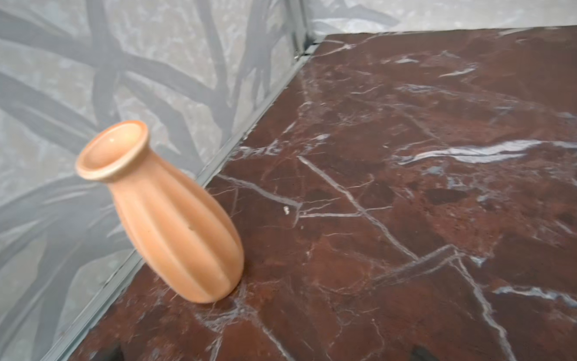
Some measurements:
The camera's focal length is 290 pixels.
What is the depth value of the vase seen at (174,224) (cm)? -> 15.5 centimeters
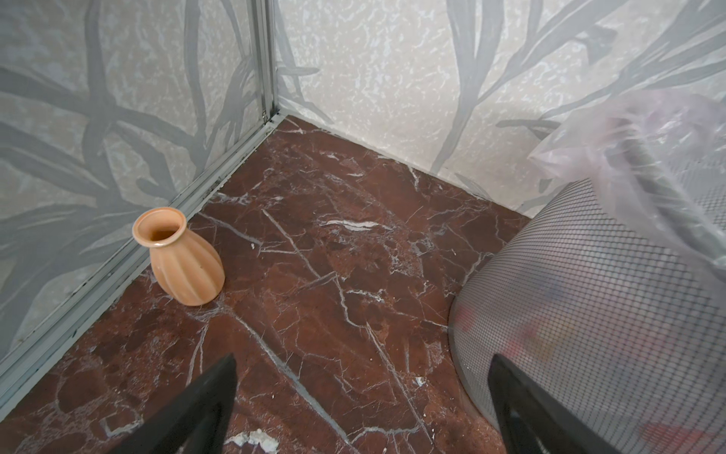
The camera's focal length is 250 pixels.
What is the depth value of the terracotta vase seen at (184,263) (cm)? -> 24.2 centimeters
